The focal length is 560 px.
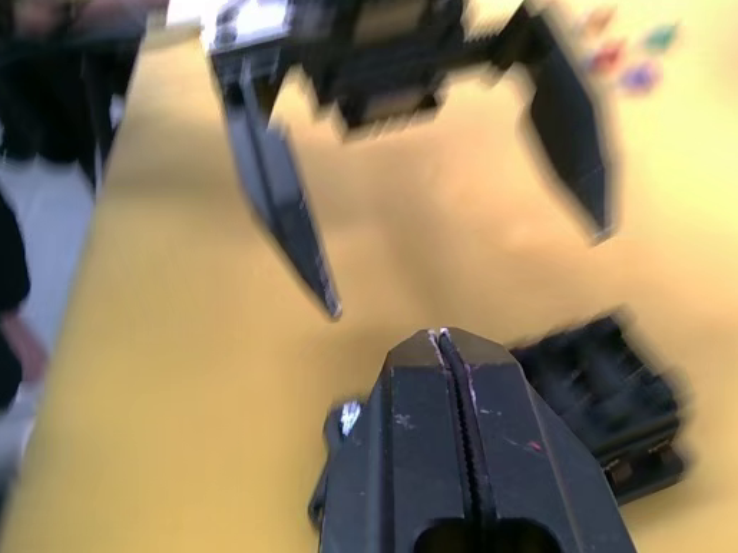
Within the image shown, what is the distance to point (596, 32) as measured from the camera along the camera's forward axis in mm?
366

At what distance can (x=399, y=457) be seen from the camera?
0.202 ft

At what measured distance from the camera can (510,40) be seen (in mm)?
174

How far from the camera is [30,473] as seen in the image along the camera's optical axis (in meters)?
0.186

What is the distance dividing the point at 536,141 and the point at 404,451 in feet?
0.453

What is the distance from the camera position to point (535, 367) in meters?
0.158

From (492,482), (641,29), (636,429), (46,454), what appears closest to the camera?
(492,482)

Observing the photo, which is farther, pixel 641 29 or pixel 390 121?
pixel 641 29

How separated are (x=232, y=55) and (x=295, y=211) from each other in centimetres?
5.0

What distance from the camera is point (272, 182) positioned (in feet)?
0.502

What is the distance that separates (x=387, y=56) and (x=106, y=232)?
0.175m

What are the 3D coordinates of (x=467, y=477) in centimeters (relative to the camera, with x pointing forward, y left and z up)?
(6.1, -1.1, -2.2)

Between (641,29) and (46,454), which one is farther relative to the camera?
(641,29)

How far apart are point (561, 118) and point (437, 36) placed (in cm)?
4.4

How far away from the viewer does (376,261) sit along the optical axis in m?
0.235

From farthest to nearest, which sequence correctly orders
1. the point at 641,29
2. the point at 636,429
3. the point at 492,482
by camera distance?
1. the point at 641,29
2. the point at 636,429
3. the point at 492,482

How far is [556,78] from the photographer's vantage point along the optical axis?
0.168 metres

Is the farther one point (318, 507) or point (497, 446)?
point (318, 507)

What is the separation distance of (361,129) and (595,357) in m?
0.104

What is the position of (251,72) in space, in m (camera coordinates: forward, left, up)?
(0.164, 0.033, 0.058)

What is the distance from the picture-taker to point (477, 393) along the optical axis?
0.230 feet

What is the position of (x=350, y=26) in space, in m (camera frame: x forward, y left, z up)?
(0.161, 0.005, 0.069)
